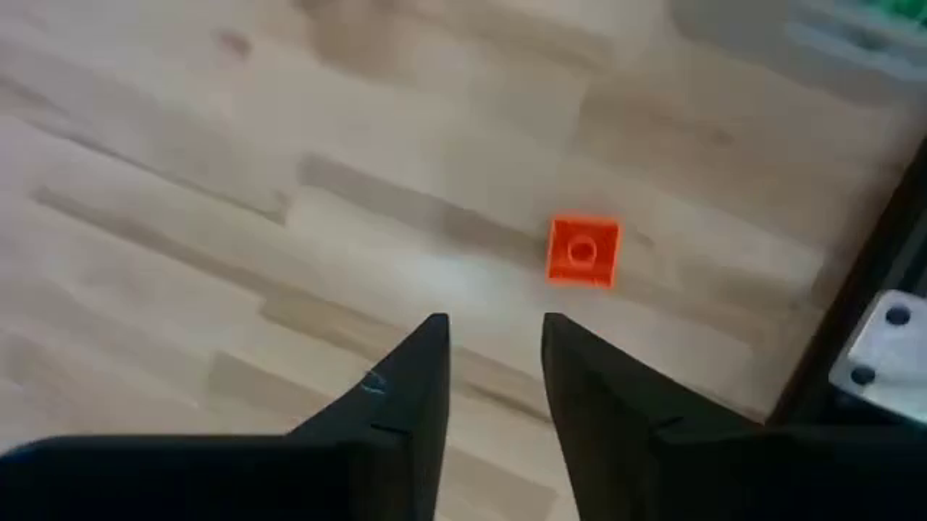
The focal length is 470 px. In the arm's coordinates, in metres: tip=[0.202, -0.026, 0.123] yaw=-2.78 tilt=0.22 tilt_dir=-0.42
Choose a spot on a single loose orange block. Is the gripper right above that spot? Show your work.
Single loose orange block: pixel (582, 249)
Spot straight below the gripper: (524, 238)
Gap right in the image: about 0.028 m
Gap up in the image: about -0.001 m
Image right, in the arm's axes = (cos(yaw), sin(yaw)) = (cos(-2.78), sin(-2.78)) = (-0.935, -0.354)
Image up, in the arm's axes = (-sin(yaw), cos(yaw)) = (0.354, -0.935)
Move = gap right * image right + gap up * image up = 0.028 * (-0.935, -0.354) + (-0.001) * (0.354, -0.935) = (-0.027, -0.009) m
Target = tip + move = (0.202, -0.026) + (-0.027, -0.009) = (0.175, -0.035) m
Length of the move = sqrt((-0.027)^2 + (-0.009)^2) = 0.028 m
Lined up (within 0.02 m)? 0.028 >= 0.02, so no
